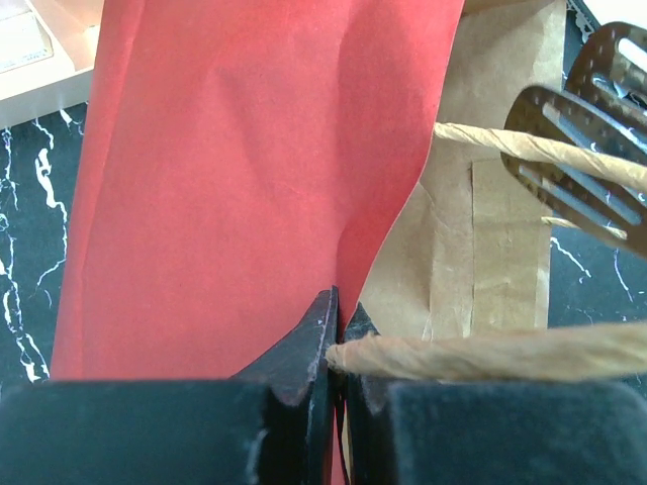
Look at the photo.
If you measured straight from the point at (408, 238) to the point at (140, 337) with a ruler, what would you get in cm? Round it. around 18 cm
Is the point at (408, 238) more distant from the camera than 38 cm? nope
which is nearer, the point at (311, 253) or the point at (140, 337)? the point at (311, 253)
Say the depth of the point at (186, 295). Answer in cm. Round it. around 17 cm
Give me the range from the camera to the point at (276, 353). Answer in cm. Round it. around 9 cm
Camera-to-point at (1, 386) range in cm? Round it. around 39 cm
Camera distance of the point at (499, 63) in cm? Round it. around 23 cm
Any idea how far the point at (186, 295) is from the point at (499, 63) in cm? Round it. around 20 cm
